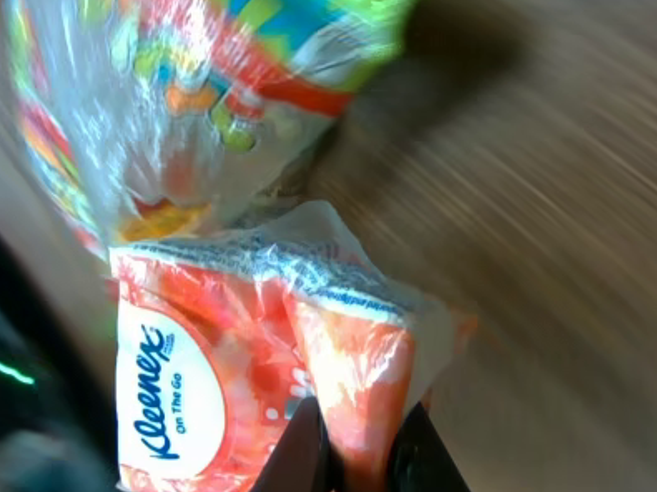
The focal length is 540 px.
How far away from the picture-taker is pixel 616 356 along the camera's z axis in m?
0.104

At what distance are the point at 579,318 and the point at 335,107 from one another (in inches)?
2.55

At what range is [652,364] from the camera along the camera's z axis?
0.326 feet

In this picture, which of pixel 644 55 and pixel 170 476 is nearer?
pixel 644 55

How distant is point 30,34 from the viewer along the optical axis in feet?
0.451

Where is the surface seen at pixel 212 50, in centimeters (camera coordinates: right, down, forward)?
(-2.1, -3.5, 9.8)

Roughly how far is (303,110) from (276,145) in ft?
0.035

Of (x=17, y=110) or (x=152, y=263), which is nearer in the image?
(x=152, y=263)

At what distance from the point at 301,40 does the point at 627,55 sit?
5.4 cm

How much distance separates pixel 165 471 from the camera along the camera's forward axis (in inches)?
4.38

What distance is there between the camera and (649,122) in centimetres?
8.5

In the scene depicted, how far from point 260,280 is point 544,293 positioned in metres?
0.059

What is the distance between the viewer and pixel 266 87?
98 millimetres

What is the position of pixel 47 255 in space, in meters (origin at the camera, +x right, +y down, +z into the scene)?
(-0.170, 0.005, 0.339)

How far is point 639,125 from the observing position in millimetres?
86

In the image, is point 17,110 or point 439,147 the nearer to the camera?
point 439,147

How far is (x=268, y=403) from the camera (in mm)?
101
